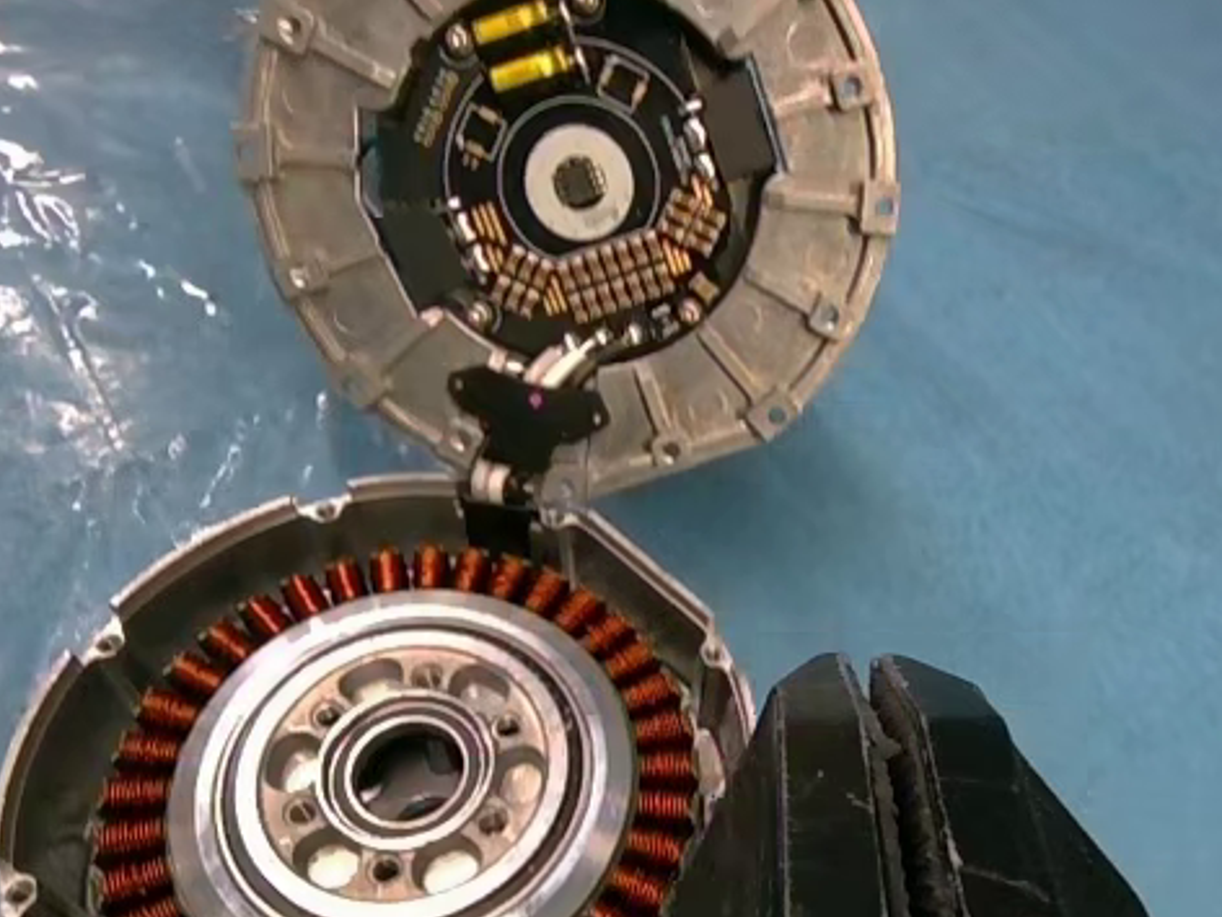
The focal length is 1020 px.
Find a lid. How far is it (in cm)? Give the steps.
Pixel: (581, 216)
Endpoints: (262, 235), (889, 235)
Span in the image = 889 - 262 = 627 px
Real span ≈ 9.2 cm
Distance = focal length · real span / span in the image = 1020 · 9.2 / 627 = 15.0 cm
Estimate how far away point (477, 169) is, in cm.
15.0
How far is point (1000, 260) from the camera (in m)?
0.266
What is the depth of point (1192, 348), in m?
0.257
